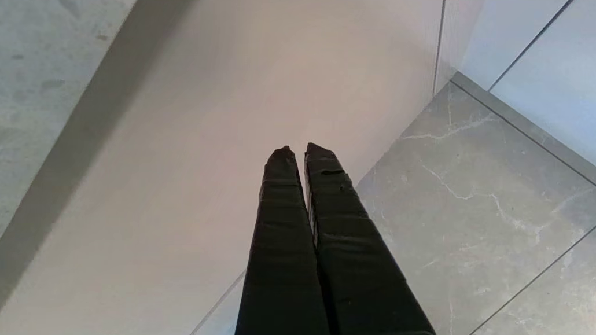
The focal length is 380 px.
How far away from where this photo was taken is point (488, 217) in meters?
0.740

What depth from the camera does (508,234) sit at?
73.1cm

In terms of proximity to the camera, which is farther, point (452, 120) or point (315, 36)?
point (452, 120)

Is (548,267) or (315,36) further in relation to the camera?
(548,267)

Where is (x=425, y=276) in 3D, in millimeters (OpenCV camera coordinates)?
(256, 222, 779)

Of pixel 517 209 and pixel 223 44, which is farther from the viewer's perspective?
pixel 517 209

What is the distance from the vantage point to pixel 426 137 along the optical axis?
2.513 ft

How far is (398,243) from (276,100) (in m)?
0.612

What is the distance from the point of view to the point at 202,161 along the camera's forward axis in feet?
0.767

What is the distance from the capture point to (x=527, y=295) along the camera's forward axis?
72.6 centimetres

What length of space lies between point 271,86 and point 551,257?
705 mm

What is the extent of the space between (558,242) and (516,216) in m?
0.080

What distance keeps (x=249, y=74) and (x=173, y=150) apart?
2.39 inches

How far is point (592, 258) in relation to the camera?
0.693m

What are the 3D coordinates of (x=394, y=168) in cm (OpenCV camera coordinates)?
(19.5, 0.3, 78.6)

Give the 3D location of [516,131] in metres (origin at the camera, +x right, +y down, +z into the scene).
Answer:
(0.399, -0.066, 0.721)

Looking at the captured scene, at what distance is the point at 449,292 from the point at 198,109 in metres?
0.724

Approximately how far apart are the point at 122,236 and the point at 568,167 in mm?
758

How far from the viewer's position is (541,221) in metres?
0.713

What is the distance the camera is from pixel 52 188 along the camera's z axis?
158 mm

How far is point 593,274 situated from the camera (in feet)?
2.277
